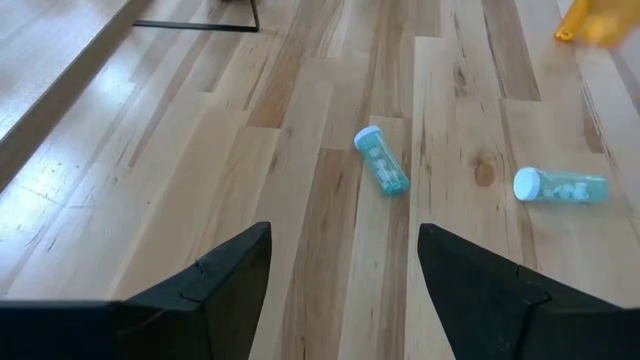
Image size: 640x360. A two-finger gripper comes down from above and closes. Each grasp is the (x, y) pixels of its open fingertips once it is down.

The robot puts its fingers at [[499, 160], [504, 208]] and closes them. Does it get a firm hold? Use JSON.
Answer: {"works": false, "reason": "misses"}

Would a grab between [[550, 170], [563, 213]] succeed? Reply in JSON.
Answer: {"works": true}

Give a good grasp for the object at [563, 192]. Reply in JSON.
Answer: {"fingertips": [[547, 167], [566, 217]]}

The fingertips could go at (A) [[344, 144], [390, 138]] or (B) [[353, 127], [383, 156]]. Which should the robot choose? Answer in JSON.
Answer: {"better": "A", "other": "finger_hits_object"}

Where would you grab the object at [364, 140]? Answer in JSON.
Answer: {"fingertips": [[335, 148], [413, 153]]}

